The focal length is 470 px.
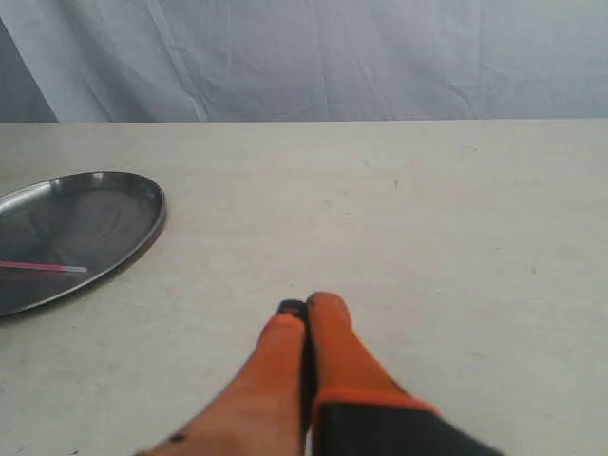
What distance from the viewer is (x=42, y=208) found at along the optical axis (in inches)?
22.60

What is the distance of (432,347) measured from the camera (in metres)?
0.326

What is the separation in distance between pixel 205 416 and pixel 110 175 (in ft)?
1.932

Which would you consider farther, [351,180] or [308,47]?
[308,47]

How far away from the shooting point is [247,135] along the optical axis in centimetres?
69.4

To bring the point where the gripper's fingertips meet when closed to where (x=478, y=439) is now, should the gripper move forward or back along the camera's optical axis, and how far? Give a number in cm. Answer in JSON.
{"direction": "forward", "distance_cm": 14.9}

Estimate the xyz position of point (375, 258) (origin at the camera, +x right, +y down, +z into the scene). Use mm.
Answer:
(65, 44, 413)

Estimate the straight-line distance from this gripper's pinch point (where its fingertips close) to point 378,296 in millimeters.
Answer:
263

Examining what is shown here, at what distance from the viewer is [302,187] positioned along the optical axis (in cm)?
53.8

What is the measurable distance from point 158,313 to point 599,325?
331mm

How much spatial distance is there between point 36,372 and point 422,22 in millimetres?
646

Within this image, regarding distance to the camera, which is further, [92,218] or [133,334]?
[92,218]

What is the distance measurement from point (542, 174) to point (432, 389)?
0.978ft

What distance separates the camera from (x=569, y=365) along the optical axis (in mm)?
301

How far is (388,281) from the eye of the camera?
1.269ft

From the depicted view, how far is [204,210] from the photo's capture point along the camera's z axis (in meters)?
0.525

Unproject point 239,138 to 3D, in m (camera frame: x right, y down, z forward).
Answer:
(-0.092, -0.104, 0.687)

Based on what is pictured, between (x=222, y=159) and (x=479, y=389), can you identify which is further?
(x=222, y=159)

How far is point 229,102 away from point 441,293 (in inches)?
25.12

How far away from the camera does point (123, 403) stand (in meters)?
0.321

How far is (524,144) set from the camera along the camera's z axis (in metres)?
0.555

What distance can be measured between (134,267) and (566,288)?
1.221 feet

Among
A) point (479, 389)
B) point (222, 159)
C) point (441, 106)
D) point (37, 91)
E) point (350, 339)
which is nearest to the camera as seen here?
point (350, 339)

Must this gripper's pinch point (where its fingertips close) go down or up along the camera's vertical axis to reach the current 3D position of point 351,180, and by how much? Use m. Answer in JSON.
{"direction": "up", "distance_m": 0.066}

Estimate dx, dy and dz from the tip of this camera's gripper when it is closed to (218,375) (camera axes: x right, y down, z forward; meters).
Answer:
(-0.061, 0.083, 0.209)

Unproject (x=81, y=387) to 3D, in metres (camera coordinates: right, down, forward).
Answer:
(-0.158, 0.127, 0.337)

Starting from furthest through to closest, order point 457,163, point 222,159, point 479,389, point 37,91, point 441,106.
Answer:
1. point 37,91
2. point 441,106
3. point 222,159
4. point 457,163
5. point 479,389
